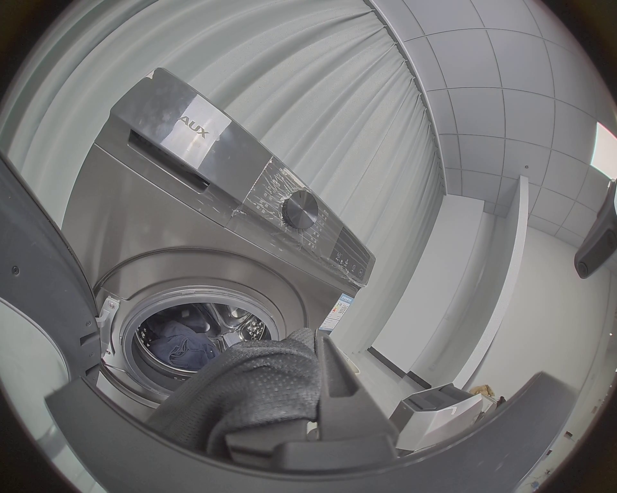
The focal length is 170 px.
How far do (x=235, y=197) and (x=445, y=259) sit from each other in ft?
9.358

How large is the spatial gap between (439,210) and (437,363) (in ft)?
7.957

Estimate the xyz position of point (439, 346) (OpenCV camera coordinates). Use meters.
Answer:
(1.802, 1.383, 1.698)

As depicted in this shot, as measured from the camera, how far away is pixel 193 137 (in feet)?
0.493

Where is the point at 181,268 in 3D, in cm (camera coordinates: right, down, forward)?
(-18.0, 3.2, 20.1)

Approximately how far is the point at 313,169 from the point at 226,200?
0.690m

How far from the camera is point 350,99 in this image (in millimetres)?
789

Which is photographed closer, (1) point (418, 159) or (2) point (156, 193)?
(2) point (156, 193)

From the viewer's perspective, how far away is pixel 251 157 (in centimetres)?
20.1

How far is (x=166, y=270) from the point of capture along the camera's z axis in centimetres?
19.0

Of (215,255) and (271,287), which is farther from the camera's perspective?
(271,287)

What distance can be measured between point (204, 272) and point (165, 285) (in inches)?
2.52

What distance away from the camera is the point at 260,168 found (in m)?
0.212

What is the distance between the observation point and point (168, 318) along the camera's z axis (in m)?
0.461

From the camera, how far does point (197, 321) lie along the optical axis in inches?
21.22

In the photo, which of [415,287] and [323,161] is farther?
[415,287]

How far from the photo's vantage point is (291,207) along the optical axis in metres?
0.237
